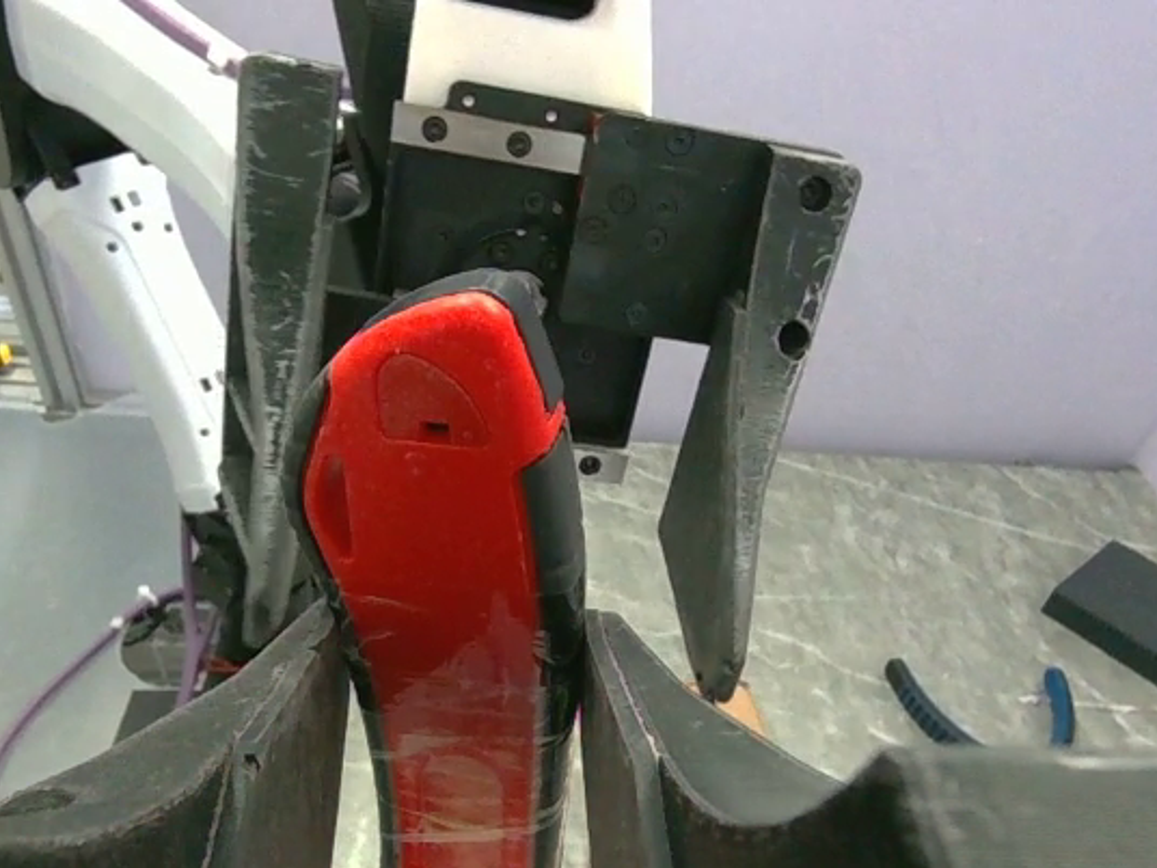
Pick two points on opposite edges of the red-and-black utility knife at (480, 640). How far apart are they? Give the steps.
Actual size ≈ 3.3 cm
Opposite edges: (351, 661), (581, 625)
Size in the image = √((581 − 351)² + (661 − 625)²) = 233 px
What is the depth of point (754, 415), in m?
0.203
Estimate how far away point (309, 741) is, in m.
0.111
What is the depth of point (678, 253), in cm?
22.6
